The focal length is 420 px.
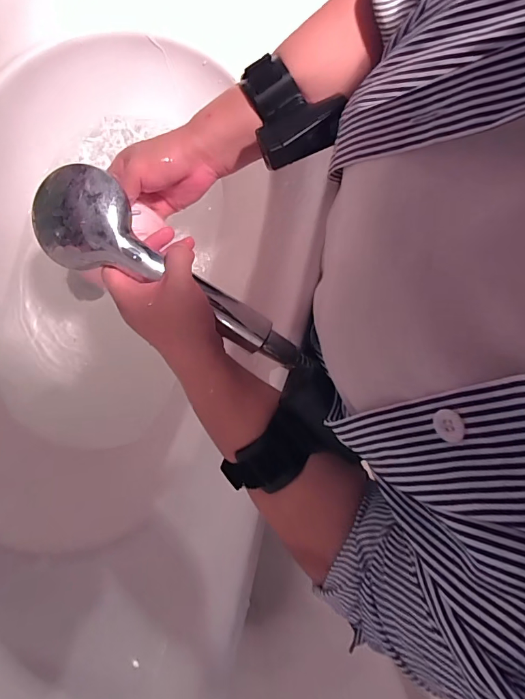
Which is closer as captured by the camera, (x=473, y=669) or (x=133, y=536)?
(x=473, y=669)

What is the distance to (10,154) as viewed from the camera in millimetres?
395

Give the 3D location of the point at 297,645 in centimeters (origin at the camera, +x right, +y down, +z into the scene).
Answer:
(3.6, 39.3, 68.5)

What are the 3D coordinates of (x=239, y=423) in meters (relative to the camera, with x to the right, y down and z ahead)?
(-0.020, 0.047, 0.312)

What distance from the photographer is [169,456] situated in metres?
0.446

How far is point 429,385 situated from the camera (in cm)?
19.5

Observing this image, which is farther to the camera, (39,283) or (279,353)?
(39,283)

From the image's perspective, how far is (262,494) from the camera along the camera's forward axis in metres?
0.328

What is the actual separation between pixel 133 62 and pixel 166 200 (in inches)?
7.77

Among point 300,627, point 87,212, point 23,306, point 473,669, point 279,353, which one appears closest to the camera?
point 473,669

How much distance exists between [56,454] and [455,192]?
1.492 ft

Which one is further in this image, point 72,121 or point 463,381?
point 72,121

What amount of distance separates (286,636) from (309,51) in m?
0.740

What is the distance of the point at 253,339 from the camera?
1.117ft

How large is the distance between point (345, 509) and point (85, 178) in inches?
11.96

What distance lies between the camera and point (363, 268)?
220 mm

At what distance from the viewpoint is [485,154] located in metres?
0.168

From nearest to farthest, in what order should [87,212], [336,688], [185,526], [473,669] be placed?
[473,669] → [87,212] → [185,526] → [336,688]

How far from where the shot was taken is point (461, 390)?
0.185m

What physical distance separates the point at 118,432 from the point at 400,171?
41.4 cm

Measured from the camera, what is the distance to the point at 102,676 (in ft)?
1.336

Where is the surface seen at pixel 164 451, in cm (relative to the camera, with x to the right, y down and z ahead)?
(-10.9, 10.1, 46.0)

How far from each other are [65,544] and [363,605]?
26.3 cm
